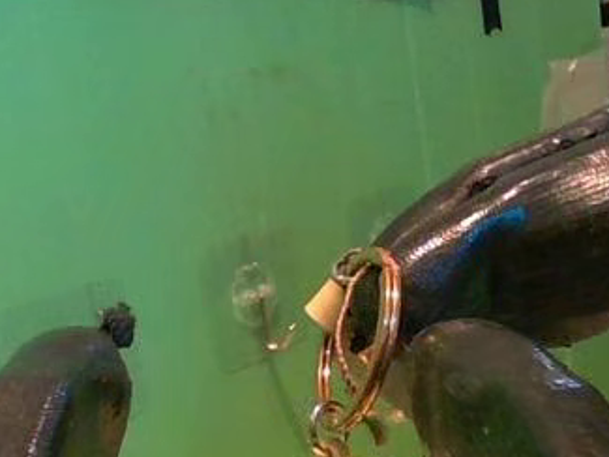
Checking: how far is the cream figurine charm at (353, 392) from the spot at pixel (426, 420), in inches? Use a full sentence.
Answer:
Measured point to point, the cream figurine charm at (353, 392) and the spot at pixel (426, 420) are 0.5 inches apart.
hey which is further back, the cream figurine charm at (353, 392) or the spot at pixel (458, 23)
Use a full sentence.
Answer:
Looking at the cream figurine charm at (353, 392) and the spot at pixel (458, 23), the one further back is the spot at pixel (458, 23).
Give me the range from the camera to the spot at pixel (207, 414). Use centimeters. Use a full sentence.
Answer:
In this image, the depth of the spot at pixel (207, 414) is roughly 30.6 centimeters.
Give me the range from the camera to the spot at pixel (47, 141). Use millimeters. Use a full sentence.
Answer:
From the lens, the spot at pixel (47, 141) is about 259 millimeters away.
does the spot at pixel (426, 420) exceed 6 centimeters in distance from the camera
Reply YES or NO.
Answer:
YES
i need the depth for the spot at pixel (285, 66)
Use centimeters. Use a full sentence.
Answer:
Seen from the camera, the spot at pixel (285, 66) lies at a depth of 33.8 centimeters.
